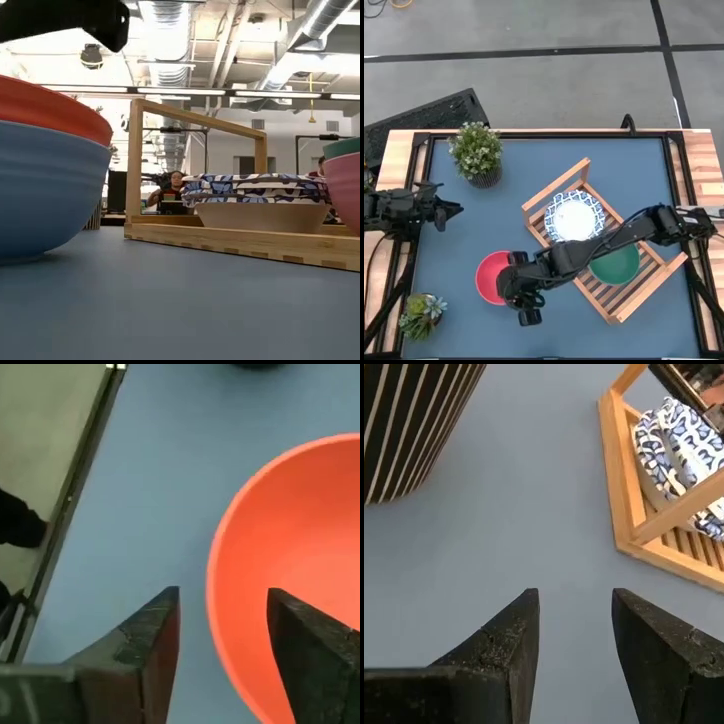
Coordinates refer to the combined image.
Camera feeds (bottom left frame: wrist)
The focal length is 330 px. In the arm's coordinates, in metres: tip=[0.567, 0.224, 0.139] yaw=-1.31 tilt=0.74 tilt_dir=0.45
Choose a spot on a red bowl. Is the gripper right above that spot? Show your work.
Red bowl: at (351, 554)
Going straight down, the gripper lands at: (229, 618)
Gap right in the picture ≈ 0.077 m
Gap up in the picture ≈ 0.048 m
Picture right, in the arm's axes = (cos(yaw), sin(yaw)) = (cos(-1.31), sin(-1.31)) = (0.258, -0.966)
Picture up, in the arm's axes = (-sin(yaw), cos(yaw)) = (0.966, 0.258)
Move = gap right · picture right + gap up · picture up = 0.077 · (0.258, -0.966) + 0.048 · (0.966, 0.258) = (0.066, -0.062) m
Target = tip + move = (0.567, 0.224) + (0.066, -0.062) = (0.633, 0.162) m
Length of the move = √(0.066² + (-0.062)²) = 0.091 m
Lined up (within 0.02 m)? 0.091 ≥ 0.02, so no
